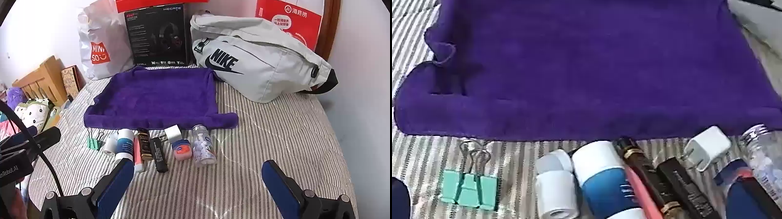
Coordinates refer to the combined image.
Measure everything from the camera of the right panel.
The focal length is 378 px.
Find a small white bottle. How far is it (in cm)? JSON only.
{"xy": [555, 189], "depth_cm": 26.1}
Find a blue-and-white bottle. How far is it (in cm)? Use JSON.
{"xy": [616, 192], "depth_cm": 25.5}
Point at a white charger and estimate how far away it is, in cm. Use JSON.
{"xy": [706, 150], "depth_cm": 30.3}
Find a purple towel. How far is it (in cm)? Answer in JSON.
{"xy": [587, 51], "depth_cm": 39.9}
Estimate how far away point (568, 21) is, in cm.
43.2
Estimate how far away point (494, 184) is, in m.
0.270
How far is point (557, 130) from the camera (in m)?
0.308
